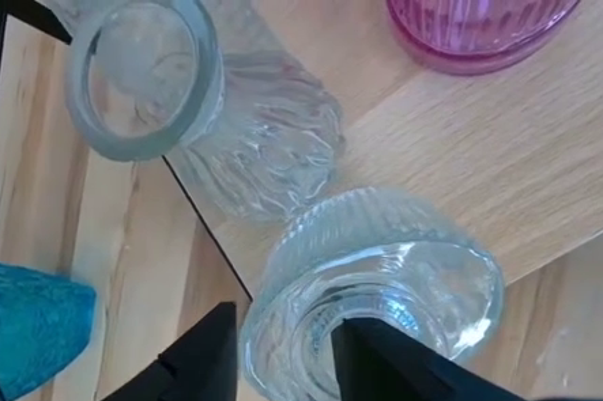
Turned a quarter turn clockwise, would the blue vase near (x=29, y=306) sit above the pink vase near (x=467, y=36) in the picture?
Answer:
yes
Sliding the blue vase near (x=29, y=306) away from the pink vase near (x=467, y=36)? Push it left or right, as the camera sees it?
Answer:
left
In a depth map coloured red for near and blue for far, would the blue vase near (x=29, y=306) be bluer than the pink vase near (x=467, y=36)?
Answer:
yes
